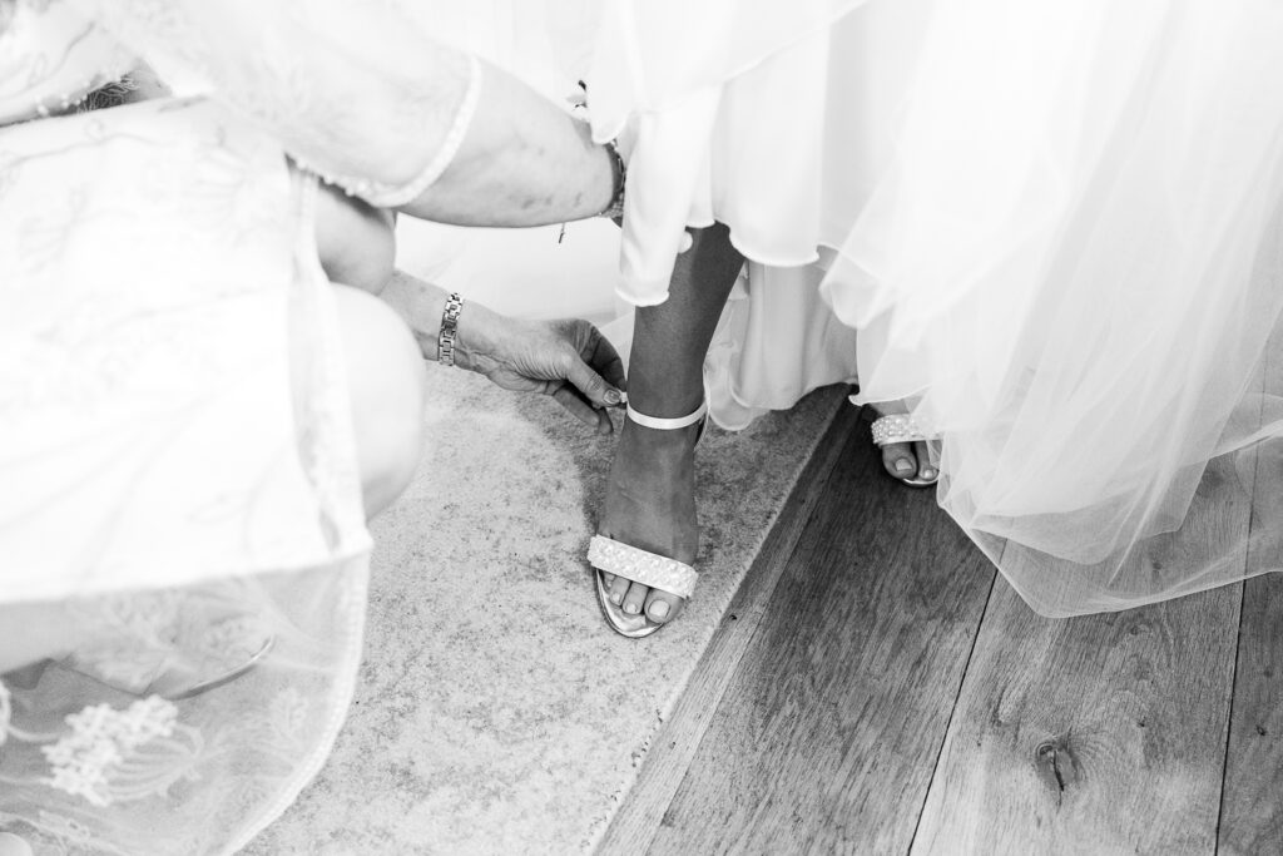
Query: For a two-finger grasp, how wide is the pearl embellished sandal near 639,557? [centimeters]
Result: 9
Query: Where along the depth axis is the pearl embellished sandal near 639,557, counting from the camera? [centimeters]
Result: 103
